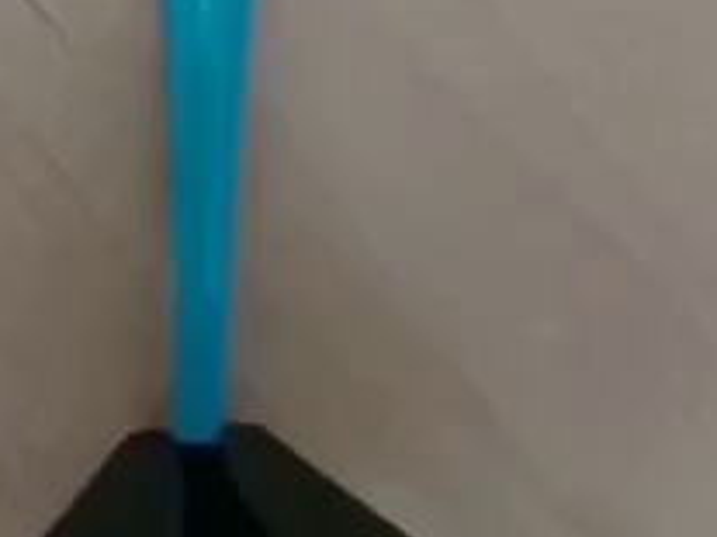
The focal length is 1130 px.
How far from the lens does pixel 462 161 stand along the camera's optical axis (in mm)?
100

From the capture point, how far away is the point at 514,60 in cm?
9.9

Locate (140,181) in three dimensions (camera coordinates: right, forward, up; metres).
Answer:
(-0.018, 0.092, 0.007)

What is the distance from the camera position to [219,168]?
0.306 ft

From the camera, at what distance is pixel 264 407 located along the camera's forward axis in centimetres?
9.9

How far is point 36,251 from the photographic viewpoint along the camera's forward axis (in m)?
0.091

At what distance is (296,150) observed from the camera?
0.313ft

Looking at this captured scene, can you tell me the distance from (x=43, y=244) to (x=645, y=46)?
5.3 centimetres

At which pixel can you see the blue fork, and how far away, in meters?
[202, 32], 0.091 meters

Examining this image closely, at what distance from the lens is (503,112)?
100mm

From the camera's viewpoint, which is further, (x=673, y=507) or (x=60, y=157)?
(x=673, y=507)

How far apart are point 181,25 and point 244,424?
35 mm

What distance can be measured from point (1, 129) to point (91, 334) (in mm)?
19

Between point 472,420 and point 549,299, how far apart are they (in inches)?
0.49

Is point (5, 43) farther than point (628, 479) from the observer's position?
No

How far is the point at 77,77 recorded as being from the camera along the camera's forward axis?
8.9cm

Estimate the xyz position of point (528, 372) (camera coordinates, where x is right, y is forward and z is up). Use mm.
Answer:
(14, 105, -9)

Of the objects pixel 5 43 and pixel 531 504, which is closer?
pixel 5 43
